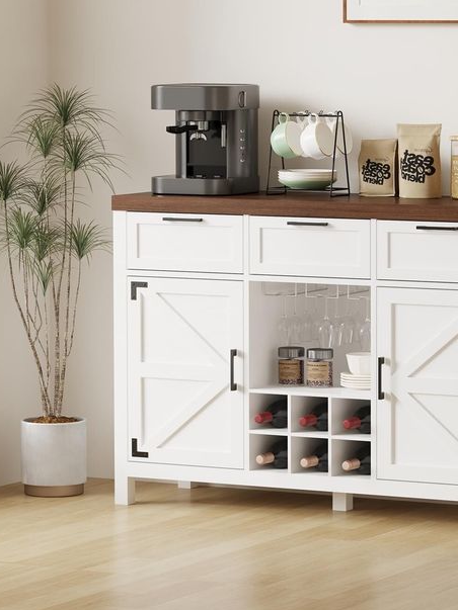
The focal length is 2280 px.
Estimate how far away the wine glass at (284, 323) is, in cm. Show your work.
Edges: (284, 294), (284, 345)
True size ~ 17.2 cm
Apparent size = 345 - 294 = 51 px
Distance from the camera = focal length * true size / apparent size = 2280 * 17.2 / 51 = 768.9 cm
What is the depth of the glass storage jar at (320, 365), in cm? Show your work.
Edges: (318, 347), (318, 386)
True size ~ 12.9 cm
Apparent size = 386 - 347 = 39 px
Distance from the camera = focal length * true size / apparent size = 2280 * 12.9 / 39 = 754.2 cm
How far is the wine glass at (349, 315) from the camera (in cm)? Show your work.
Edges: (349, 285), (346, 344)
True size ~ 20.2 cm
Apparent size = sqrt((349 - 346)**2 + (344 - 285)**2) = 59 px
Distance from the camera = focal length * true size / apparent size = 2280 * 20.2 / 59 = 780.6 cm
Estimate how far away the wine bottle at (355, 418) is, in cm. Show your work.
Edges: (365, 404), (365, 433)
True size ~ 9.4 cm
Apparent size = 433 - 404 = 29 px
Distance from the camera = focal length * true size / apparent size = 2280 * 9.4 / 29 = 739.0 cm
